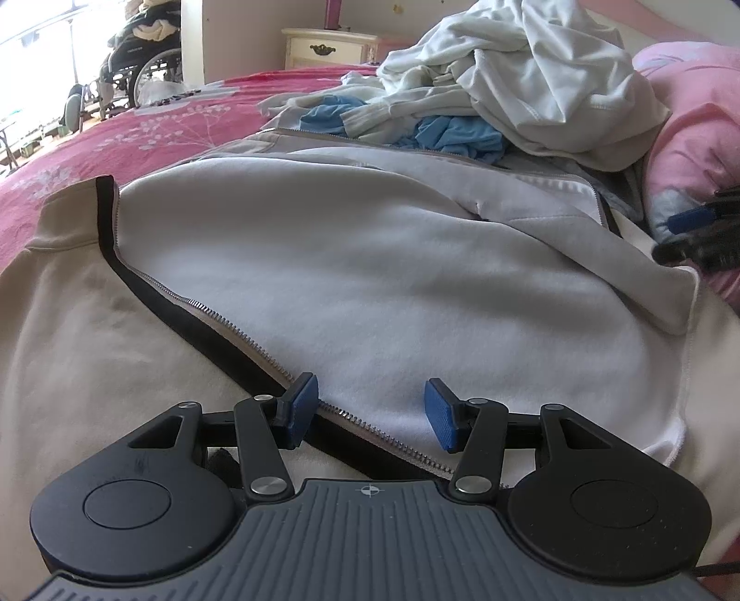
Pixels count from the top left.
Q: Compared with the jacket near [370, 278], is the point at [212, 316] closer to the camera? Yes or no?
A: Yes.
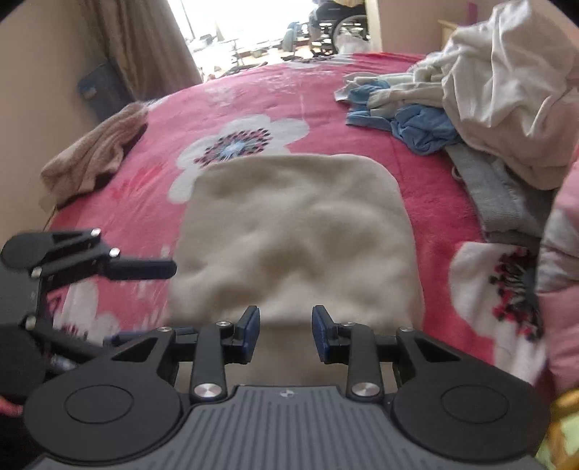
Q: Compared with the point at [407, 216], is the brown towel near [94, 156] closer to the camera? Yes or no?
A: No.
